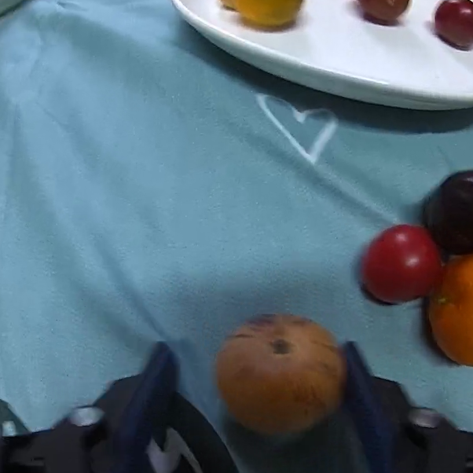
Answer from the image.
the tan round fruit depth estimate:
9.6 centimeters
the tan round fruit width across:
4.0 centimeters
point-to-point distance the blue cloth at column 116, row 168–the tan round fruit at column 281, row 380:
12.1 centimeters
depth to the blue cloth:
15.5 centimeters
